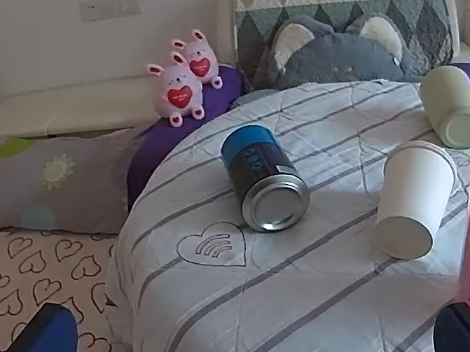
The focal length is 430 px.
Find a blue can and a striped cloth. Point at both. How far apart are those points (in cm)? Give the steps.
Blue can: at (263, 177), depth ≈ 37.9 cm
Striped cloth: at (333, 338), depth ≈ 29.4 cm
Offset in the image plane ≈ 12.7 cm
Depth offset = 37.9 - 29.4 = 8.5 cm
Straight-line distance = sqrt(offset in the image plane^2 + depth offset^2) = sqrt(12.7^2 + 8.5^2) = 15.3 cm
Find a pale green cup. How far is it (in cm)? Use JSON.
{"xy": [453, 107], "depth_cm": 46.6}
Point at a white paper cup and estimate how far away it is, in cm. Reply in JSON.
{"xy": [413, 201], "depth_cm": 33.6}
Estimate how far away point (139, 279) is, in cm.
38.7
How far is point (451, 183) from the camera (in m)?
0.369
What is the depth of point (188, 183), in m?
0.486
